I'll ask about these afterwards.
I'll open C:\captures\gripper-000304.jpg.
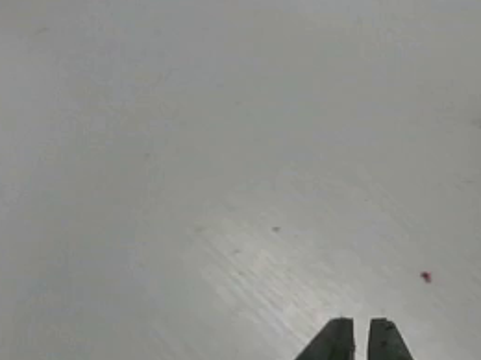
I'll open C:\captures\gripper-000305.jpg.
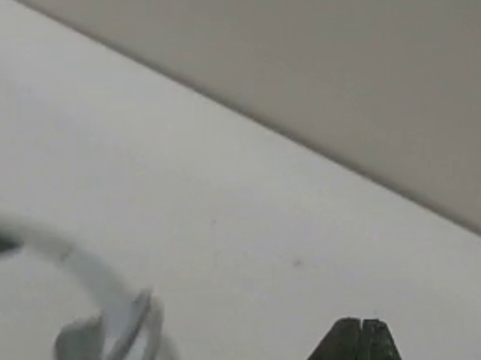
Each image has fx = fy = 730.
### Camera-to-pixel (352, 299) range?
about 629 mm

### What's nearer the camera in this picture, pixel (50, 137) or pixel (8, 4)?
pixel (50, 137)

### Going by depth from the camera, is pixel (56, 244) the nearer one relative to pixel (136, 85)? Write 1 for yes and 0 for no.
1

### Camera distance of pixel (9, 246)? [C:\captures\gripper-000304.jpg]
about 409 mm

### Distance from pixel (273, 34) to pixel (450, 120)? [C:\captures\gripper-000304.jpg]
about 114 mm

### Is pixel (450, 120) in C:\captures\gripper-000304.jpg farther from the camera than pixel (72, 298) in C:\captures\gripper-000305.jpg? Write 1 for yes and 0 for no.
0

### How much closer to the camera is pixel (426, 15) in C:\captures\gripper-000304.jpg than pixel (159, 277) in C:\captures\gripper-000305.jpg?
226 mm

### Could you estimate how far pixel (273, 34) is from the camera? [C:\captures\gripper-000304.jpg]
about 410 mm

